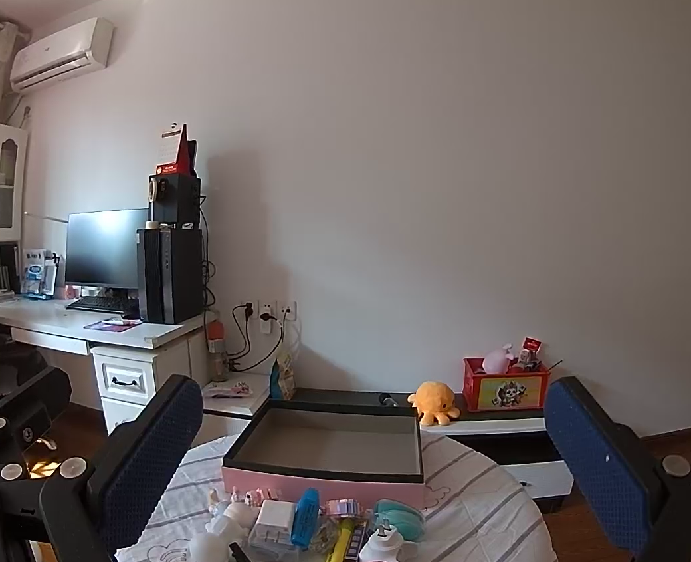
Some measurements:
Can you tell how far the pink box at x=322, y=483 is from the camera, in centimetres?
About 49.9 centimetres
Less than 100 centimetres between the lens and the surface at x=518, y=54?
No
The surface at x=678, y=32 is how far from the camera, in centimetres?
About 138.2 centimetres
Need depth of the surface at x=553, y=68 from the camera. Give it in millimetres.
About 1532 millimetres
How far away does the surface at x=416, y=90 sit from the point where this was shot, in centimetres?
About 162.3 centimetres
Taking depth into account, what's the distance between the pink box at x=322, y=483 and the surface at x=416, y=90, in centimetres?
About 160.4 centimetres
